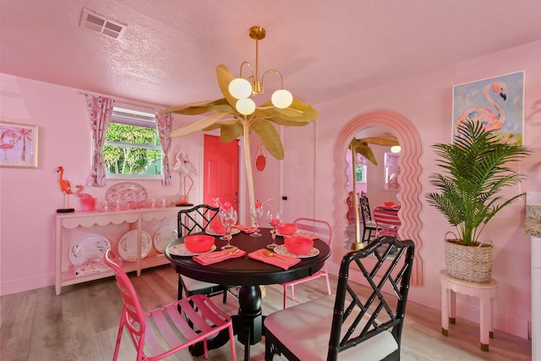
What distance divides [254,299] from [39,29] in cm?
261

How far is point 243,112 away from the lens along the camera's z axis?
1.59 m

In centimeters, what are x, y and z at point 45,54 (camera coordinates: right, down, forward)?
(-207, -115, 220)

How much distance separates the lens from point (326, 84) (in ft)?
9.40

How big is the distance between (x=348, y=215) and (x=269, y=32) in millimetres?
2370

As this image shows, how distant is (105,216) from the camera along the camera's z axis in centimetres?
290

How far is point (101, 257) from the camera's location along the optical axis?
3.11 m

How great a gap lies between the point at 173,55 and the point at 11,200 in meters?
2.48

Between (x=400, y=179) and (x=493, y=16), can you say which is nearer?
(x=493, y=16)

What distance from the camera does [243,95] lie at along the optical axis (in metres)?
1.48

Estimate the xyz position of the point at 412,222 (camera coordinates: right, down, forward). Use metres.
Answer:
(1.53, 0.46, 2.59)

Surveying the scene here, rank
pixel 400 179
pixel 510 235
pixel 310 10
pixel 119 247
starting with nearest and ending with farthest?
pixel 310 10, pixel 510 235, pixel 400 179, pixel 119 247

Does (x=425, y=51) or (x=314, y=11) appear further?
(x=425, y=51)

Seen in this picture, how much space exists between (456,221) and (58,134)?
4350 mm

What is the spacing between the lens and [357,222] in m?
3.17

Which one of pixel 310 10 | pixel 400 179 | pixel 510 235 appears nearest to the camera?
pixel 310 10

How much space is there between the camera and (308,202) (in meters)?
3.64

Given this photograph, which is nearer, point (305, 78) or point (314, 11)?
point (314, 11)

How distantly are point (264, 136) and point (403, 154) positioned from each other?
5.31 feet

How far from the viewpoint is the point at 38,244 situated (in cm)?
282

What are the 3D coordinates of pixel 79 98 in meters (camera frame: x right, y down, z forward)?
(-2.42, -1.04, 3.05)

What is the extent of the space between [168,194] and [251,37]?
274cm

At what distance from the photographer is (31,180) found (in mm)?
2781
